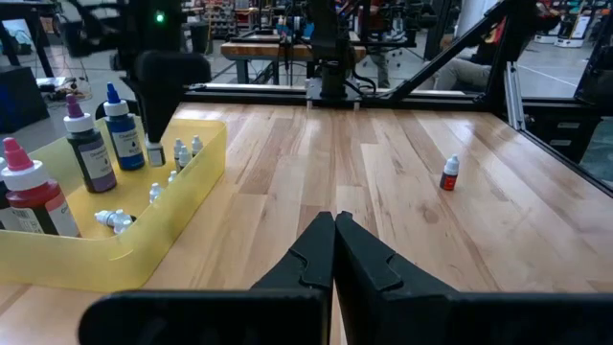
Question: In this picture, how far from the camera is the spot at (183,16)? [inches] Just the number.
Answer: 13.2

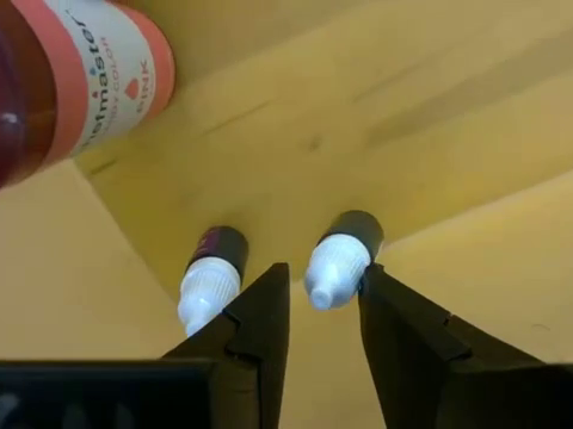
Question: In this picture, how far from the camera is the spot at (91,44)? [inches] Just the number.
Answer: 2.8

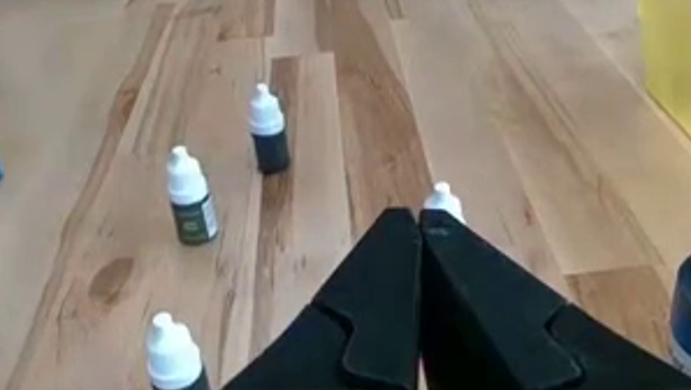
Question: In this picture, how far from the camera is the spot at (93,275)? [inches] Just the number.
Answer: 13.8

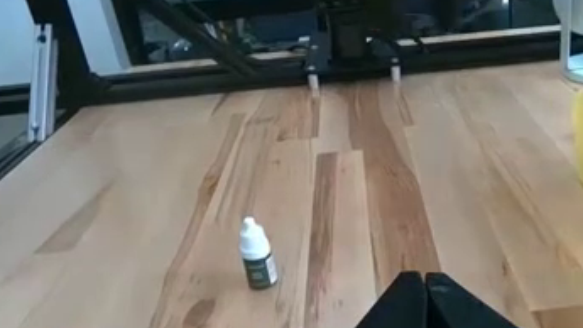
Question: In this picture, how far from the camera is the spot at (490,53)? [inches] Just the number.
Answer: 28.1

